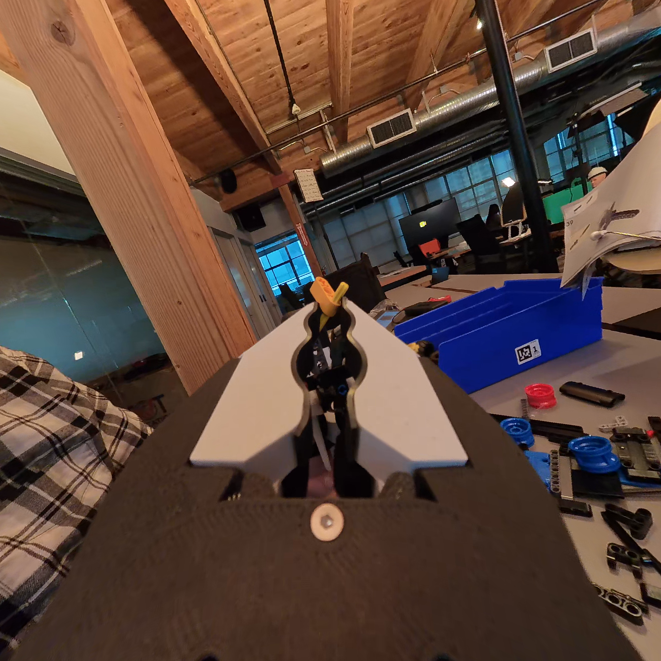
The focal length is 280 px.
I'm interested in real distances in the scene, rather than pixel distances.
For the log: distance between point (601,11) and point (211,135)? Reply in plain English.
The Euclidean distance from point (601,11) to point (211,135) measures 6.23 metres.
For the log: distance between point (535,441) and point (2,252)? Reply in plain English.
The Euclidean distance from point (535,441) to point (2,252) measures 2.53 metres.
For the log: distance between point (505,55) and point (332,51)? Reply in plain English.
The Euclidean distance from point (505,55) to point (332,51) measures 3.21 metres.
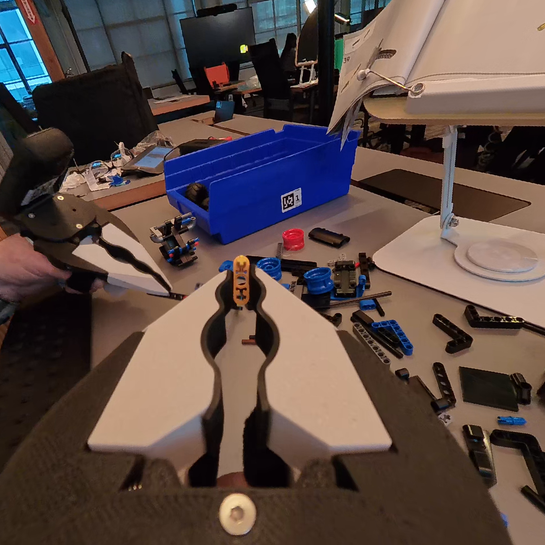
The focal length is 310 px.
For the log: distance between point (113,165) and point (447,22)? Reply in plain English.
The Euclidean distance from point (113,165) to point (447,22) measures 0.81 metres.
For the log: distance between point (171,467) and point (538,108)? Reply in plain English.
The Euclidean distance from point (171,467) to point (538,108) measures 0.34 metres.
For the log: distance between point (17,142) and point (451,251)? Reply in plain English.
The Euclidean distance from point (17,142) to point (451,251) measures 0.46 metres.
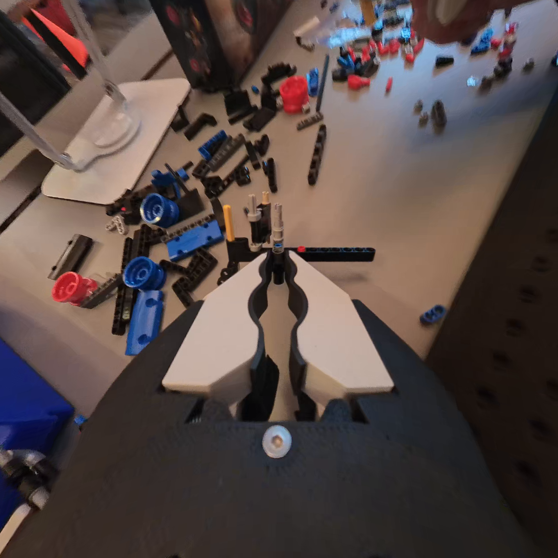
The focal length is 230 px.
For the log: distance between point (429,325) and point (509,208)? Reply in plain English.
The Euclidean distance from point (429,325) to point (509,208) measures 0.10 metres.
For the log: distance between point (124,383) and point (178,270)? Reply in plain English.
The Euclidean distance from point (124,383) to point (178,270) measures 0.17 metres.
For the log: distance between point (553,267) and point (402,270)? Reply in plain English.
The Euclidean distance from point (553,267) to point (402,270) measures 0.08 metres.
